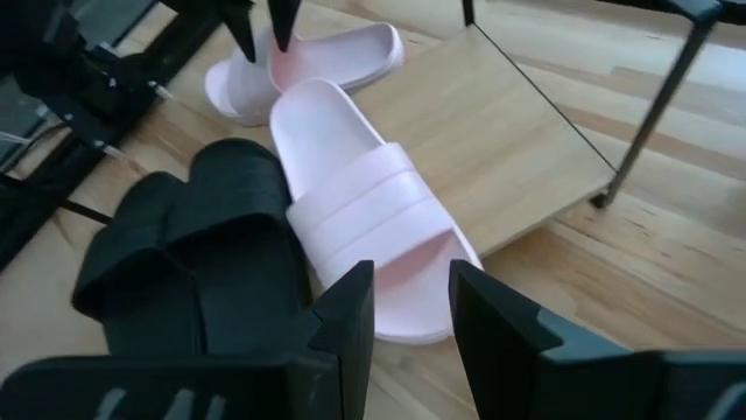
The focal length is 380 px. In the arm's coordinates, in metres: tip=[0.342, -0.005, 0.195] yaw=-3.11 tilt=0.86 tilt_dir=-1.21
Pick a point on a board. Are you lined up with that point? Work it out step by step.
Board: pixel (512, 152)
Where the gripper would land, going straight down: (489, 344)
Error right in the picture ≈ 0.037 m
Error up in the picture ≈ 0.137 m
Picture right, in the arm's axes = (cos(yaw), sin(yaw)) = (cos(-3.11), sin(-3.11)) = (-1.000, -0.032)
Picture up, in the arm's axes = (-sin(yaw), cos(yaw)) = (0.032, -1.000)
Move = error right * picture right + error up * picture up = 0.037 * (-1.000, -0.032) + 0.137 * (0.032, -1.000) = (-0.033, -0.138) m
Goal = tip + move = (0.342, -0.005) + (-0.033, -0.138) = (0.309, -0.143) m
Distance to move = sqrt((-0.033)^2 + (-0.138)^2) = 0.142 m
Lined up (within 0.02 m)? 0.142 >= 0.02, so no
